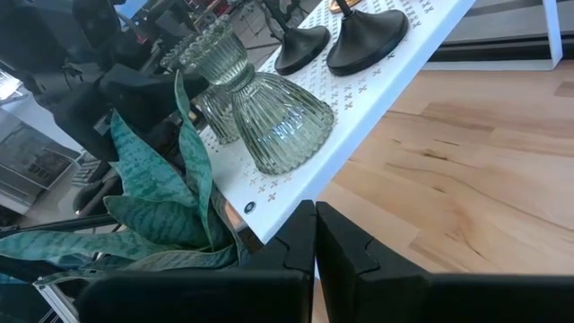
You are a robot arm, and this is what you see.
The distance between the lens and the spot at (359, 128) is 0.185 m.
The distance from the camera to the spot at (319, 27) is 0.301 m.
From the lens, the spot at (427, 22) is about 0.204 m away.
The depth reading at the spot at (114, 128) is 0.246 m.
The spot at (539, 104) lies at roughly 0.278 m from the camera.
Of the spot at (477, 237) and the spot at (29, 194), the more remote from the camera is the spot at (29, 194).
